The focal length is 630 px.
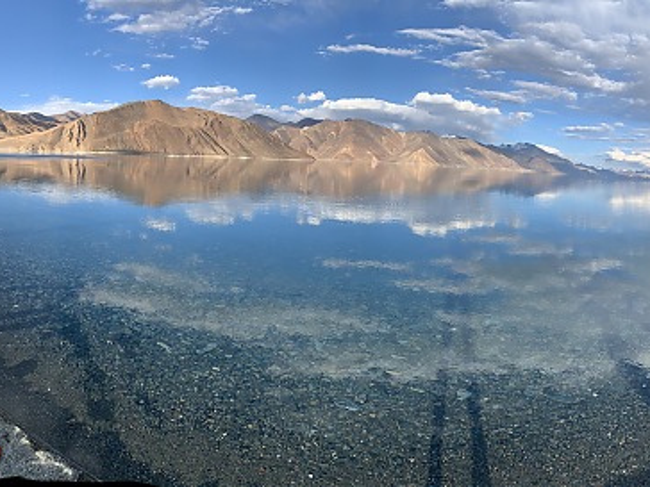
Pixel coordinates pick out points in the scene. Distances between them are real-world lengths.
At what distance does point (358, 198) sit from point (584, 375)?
38911 mm

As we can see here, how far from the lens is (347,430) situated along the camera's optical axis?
8451 millimetres

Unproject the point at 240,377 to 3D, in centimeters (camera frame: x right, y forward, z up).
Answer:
(-131, 1015, -213)

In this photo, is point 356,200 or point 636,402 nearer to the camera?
point 636,402

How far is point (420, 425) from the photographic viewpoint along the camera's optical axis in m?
8.59

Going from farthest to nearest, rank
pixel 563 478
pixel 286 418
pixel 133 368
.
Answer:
pixel 133 368
pixel 286 418
pixel 563 478

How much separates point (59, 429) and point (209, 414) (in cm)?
186

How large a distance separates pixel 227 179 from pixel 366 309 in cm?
6258

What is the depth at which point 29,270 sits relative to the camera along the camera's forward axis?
57.0 ft

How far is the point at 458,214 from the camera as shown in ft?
124

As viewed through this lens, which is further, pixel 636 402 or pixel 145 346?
pixel 145 346

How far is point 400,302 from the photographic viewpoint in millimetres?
14887

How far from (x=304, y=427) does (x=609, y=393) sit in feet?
16.0

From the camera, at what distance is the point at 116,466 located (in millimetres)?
7592

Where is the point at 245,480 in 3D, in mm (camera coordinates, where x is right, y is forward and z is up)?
(-895, 7393, -2747)

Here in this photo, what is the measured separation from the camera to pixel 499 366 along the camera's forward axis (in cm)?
1073

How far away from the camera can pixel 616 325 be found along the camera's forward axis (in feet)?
43.0

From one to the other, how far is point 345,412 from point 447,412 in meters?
1.47

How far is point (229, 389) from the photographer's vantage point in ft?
31.8

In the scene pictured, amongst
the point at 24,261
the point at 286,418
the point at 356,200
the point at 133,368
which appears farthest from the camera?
the point at 356,200

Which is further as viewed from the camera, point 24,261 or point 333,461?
point 24,261

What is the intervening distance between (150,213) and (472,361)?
2493cm

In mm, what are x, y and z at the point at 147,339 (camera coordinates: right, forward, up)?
(-3180, 11766, -1751)
